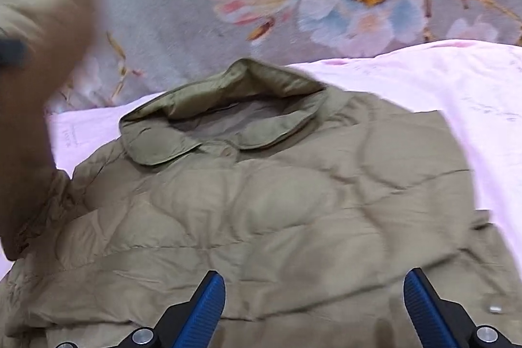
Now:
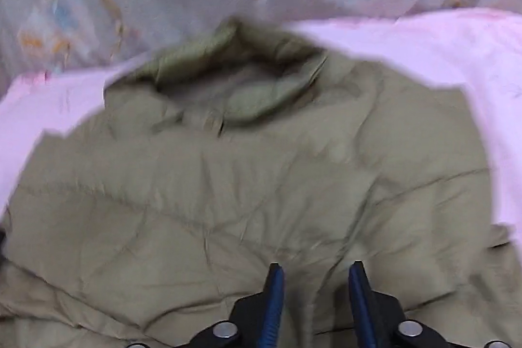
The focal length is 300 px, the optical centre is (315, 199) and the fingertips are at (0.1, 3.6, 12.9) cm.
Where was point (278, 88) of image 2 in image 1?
[288, 119]
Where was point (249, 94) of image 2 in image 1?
[262, 125]
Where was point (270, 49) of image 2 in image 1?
[278, 84]
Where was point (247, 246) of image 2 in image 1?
[272, 245]
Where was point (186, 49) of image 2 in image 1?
[201, 86]
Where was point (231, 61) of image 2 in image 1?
[239, 98]
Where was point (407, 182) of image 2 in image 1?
[401, 183]
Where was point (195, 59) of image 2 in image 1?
[209, 95]
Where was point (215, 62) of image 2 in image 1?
[225, 99]
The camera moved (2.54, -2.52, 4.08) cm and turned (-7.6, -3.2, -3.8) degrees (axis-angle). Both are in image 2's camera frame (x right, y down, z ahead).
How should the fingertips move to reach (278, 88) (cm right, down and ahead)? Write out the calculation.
Same point in image 1: (288, 119)
Lens distortion: small
Corrected for the turn = (288, 119) rotated by (7.6, 3.2, 3.8) degrees = (311, 74)
Disparity in x = 311 - 278 = 33 px
Pixels from centre = 311 - 315 = -4 px
Depth = (focal length * move right - pixels from centre * move ahead) / disparity = (300 * 2.54 - (-4) * 4.08) / 33 = (762 - (-16.32)) / 33 = 778.32 / 33 = 23.6 cm
Right of the camera ~ -3.1 cm
Down from the camera ~ -9.2 cm
Offset = (right, down, depth) - fingertips = (-3.1, -9.2, 23.6) - (0.1, 3.6, 12.9) = (-3.2, -12.8, 10.7) cm
Between the fingers? no
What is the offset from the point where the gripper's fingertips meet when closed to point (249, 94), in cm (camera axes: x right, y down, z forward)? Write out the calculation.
Same point in image 1: (262, 125)
Lens distortion: small
Corrected for the turn = (262, 125) rotated by (7.6, 3.2, 3.8) degrees = (284, 79)
Disparity in x = 284 - 249 = 35 px
Pixels from centre = 284 - 315 = -31 px
Depth = (focal length * move right - pixels from centre * move ahead) / disparity = (300 * 2.54 - (-31) * 4.08) / 35 = (762 - (-126.48)) / 35 = 888.48 / 35 = 25.4 cm
Right of the camera ~ -6.0 cm
Down from the camera ~ -9.4 cm
Offset = (right, down, depth) - fingertips = (-6.0, -9.4, 25.4) - (0.1, 3.6, 12.9) = (-6.1, -13.0, 12.5) cm
Between the fingers? no
